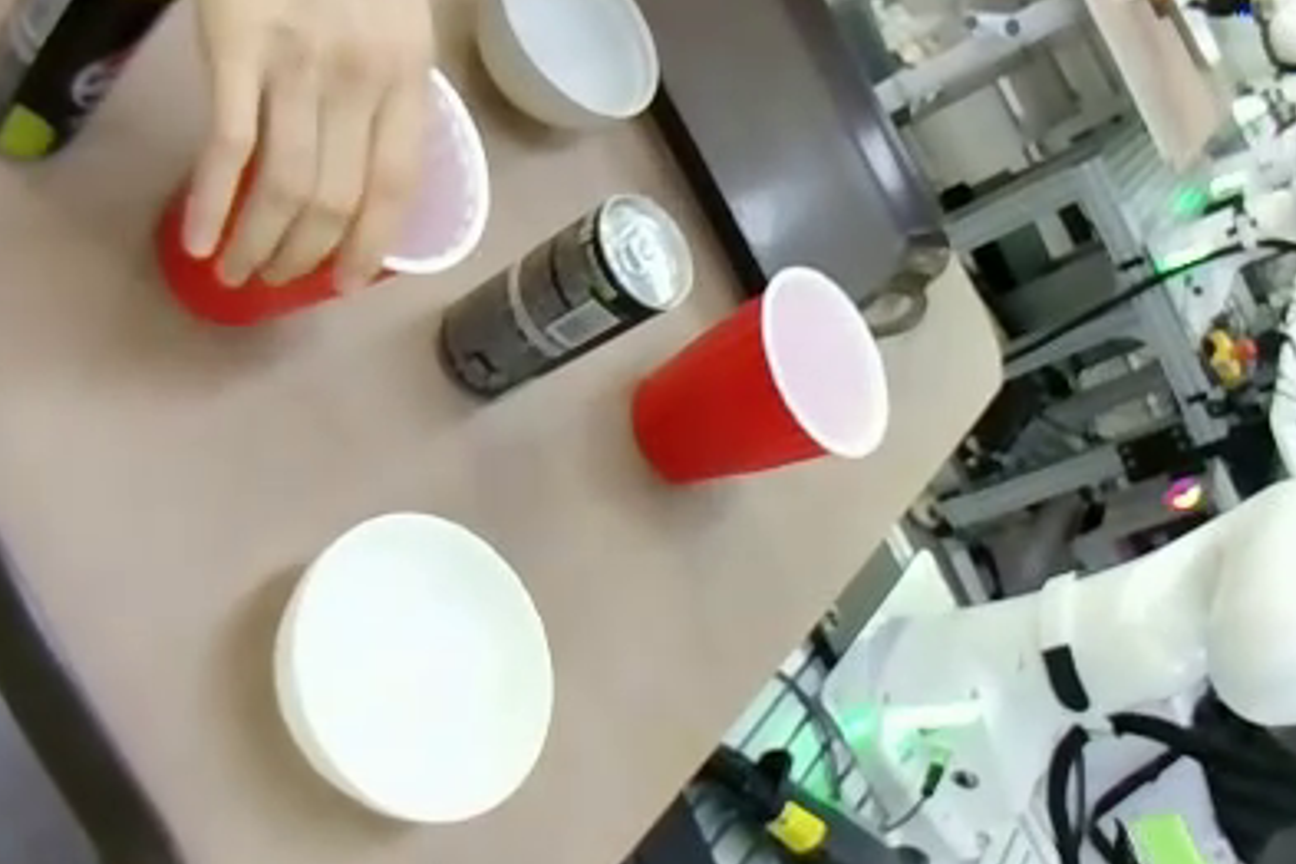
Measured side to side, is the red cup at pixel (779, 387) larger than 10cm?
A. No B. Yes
A
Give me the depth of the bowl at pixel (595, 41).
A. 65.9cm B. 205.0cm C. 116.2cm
A
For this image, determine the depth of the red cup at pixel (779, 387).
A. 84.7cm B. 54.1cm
B
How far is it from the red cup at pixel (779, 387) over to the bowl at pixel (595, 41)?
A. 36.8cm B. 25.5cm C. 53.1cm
B
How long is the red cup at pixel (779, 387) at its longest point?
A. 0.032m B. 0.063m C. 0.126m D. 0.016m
C
